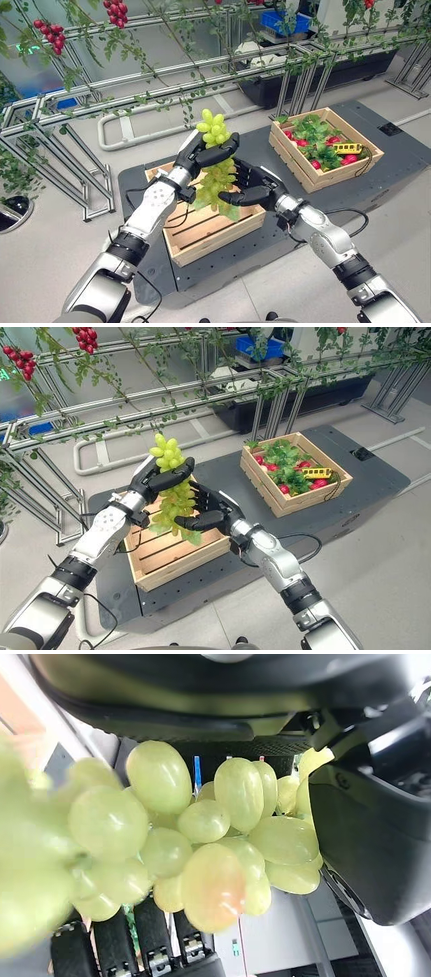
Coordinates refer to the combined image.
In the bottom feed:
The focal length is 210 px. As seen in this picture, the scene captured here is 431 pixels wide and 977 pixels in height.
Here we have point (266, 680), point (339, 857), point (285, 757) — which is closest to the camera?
point (266, 680)

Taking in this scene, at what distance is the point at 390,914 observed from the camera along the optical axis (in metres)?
0.067

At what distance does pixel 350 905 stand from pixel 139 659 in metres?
0.108

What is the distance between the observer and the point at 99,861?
0.237ft

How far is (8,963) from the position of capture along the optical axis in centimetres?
38.2

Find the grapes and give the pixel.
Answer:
(200, 849)

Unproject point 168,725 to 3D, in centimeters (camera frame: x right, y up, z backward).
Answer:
(-1.3, 2.5, -6.1)

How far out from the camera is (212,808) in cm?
7.9

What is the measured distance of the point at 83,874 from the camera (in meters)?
0.072

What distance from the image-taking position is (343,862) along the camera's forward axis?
7.1cm

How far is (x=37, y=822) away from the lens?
0.210 feet

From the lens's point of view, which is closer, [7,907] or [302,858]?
[7,907]

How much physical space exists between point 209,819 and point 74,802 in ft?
0.142

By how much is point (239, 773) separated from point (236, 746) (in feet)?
0.043

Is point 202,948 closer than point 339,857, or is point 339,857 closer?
point 339,857

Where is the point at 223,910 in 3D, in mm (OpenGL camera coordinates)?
(3, -31, -69)

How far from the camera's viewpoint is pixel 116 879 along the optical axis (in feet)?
0.240

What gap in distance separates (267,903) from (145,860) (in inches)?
2.19
